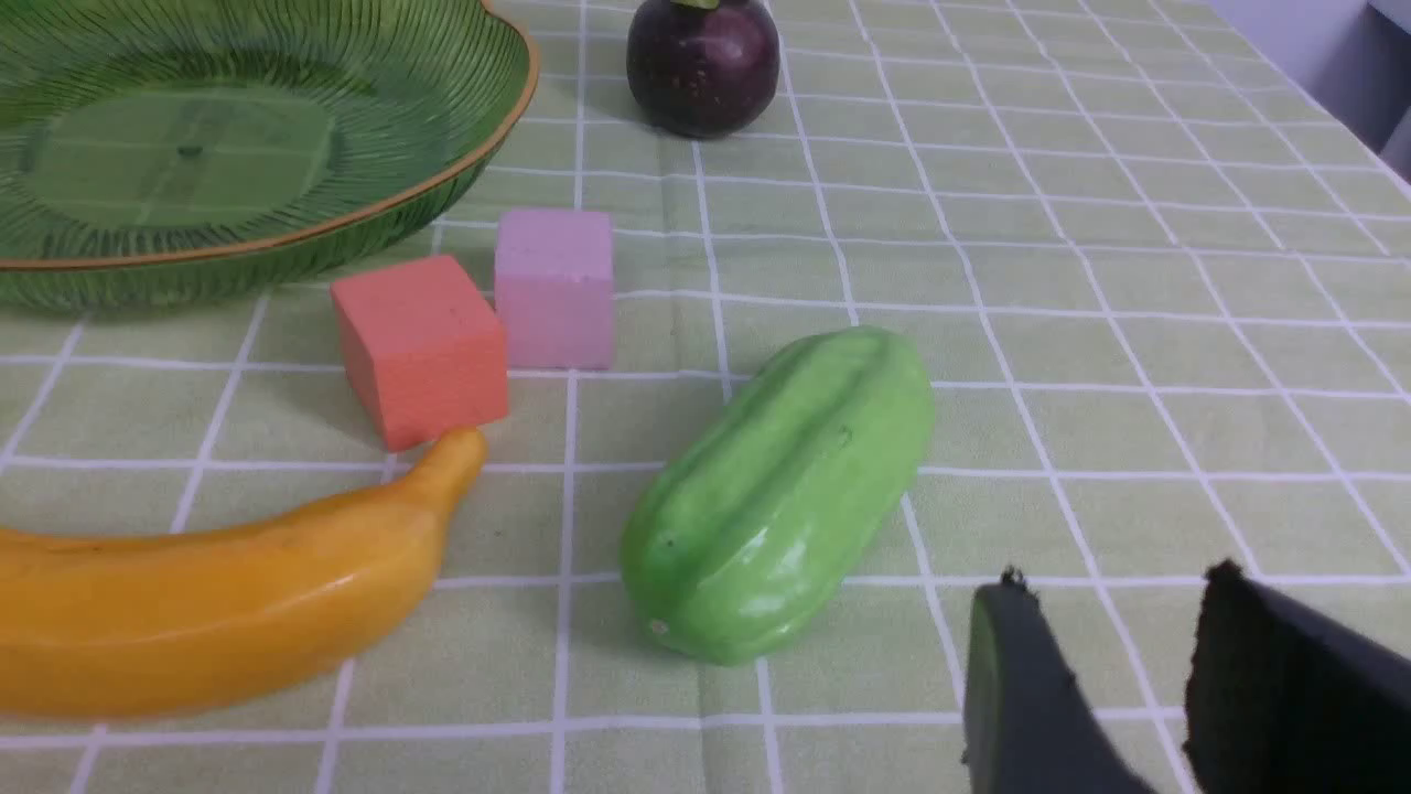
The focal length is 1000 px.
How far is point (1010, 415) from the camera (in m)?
0.323
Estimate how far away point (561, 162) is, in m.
0.405
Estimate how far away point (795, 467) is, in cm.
23.0
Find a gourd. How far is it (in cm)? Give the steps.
Pixel: (778, 497)
Endpoints: (711, 427), (859, 559)
Span in the image = √((859 − 711)² + (559 − 427)²) = 198 px
True span ≈ 4.8 cm
Depth = focal length × true span ÷ span in the image = 1000 × 4.8 ÷ 198 = 24.2 cm
